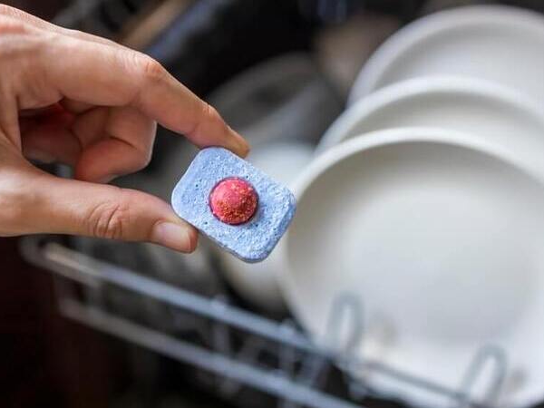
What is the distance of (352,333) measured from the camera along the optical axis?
646mm

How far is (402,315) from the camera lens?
0.65 meters

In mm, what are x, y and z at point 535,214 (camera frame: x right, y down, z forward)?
(201, 8, 592)

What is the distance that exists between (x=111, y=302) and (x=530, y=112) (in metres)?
0.41

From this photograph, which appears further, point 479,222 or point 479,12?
point 479,12

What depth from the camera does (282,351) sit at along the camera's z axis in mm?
686

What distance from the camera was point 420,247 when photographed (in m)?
0.62

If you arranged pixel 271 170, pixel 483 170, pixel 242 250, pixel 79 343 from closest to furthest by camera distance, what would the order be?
pixel 242 250, pixel 483 170, pixel 271 170, pixel 79 343

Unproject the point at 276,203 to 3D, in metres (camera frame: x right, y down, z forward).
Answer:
(0.00, 0.00, 0.36)

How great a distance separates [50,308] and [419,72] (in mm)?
437

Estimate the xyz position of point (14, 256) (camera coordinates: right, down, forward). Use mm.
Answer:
(-238, 48, 733)

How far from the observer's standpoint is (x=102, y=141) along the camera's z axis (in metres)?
0.45

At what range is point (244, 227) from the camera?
36 cm

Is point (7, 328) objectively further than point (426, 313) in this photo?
Yes

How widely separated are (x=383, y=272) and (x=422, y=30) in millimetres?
240

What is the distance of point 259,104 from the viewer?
2.57ft

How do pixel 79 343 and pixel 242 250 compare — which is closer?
pixel 242 250

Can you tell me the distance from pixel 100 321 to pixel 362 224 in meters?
0.25

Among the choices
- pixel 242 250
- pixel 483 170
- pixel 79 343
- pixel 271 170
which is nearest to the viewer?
pixel 242 250

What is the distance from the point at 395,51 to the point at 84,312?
1.21 feet

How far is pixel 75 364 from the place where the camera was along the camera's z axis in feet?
2.90

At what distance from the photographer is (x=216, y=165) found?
371 millimetres

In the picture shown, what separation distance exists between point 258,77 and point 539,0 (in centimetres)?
30
